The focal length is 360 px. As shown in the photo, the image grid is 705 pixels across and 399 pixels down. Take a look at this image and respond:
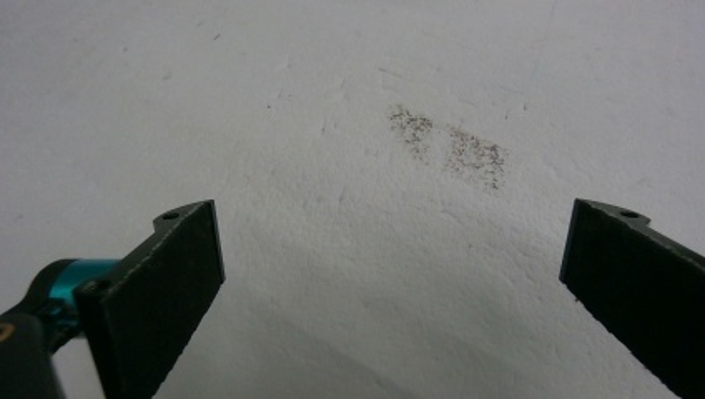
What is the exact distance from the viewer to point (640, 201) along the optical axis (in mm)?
134

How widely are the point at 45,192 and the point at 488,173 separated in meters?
0.172

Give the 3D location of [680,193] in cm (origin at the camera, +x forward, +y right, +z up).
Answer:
(13.5, 12.4, 0.2)

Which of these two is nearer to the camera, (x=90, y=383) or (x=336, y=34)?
(x=90, y=383)

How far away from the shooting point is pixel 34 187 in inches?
5.53

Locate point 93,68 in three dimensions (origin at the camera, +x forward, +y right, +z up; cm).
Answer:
(16.9, -12.2, 6.1)

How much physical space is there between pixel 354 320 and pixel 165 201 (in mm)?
84

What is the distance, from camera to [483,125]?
15.2cm

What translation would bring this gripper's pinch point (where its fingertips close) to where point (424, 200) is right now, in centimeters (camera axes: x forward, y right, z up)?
(2.3, 1.8, 0.6)

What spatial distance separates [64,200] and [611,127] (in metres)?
0.222

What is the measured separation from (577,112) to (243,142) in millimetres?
143

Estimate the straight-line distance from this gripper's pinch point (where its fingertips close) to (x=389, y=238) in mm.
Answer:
19

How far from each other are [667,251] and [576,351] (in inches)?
2.45

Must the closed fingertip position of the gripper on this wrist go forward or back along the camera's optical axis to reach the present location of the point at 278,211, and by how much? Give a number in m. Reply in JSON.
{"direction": "forward", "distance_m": 0.022}

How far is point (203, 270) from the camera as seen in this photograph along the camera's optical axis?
0.287 ft

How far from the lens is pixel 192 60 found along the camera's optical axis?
0.562ft

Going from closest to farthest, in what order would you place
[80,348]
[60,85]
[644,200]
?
1. [80,348]
2. [644,200]
3. [60,85]

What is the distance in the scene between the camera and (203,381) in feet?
0.356

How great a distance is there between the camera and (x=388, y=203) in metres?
0.136

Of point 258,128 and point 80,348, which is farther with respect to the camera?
point 258,128

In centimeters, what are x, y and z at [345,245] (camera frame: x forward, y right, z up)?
(12.8, -0.2, -1.6)

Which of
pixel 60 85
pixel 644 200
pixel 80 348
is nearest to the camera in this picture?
pixel 80 348

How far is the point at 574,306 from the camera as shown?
0.117 meters

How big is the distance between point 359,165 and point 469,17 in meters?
0.106

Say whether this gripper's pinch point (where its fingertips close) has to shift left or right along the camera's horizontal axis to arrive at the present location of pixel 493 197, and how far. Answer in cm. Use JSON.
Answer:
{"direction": "right", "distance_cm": 4.4}

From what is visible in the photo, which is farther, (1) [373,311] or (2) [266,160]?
(2) [266,160]

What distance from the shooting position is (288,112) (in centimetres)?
15.6
